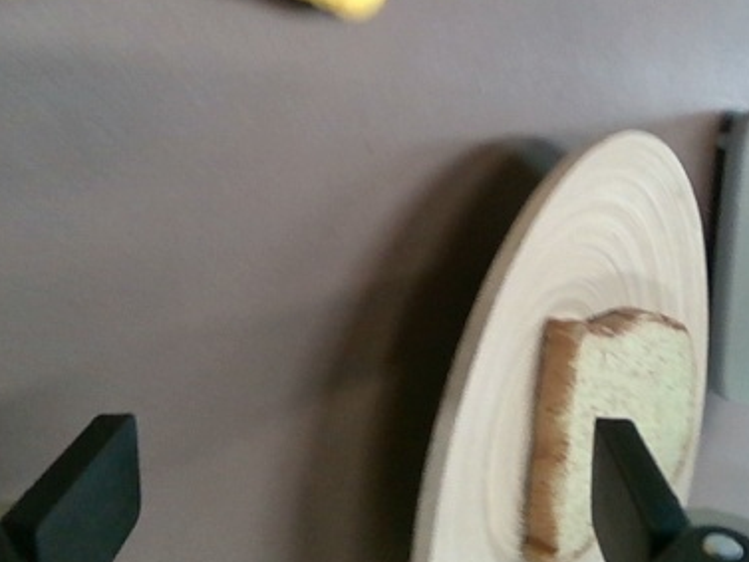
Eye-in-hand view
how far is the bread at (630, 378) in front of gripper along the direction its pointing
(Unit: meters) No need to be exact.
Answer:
0.20 meters
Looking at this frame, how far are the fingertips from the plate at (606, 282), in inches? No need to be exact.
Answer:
9 inches
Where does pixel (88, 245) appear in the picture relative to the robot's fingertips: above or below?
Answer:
Above
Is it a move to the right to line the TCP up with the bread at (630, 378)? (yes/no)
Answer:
Yes
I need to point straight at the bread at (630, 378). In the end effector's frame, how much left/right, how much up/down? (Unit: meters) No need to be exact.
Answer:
0.12 meters to the right, 0.06 meters down
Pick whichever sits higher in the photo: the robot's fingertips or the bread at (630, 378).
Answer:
The bread at (630, 378)
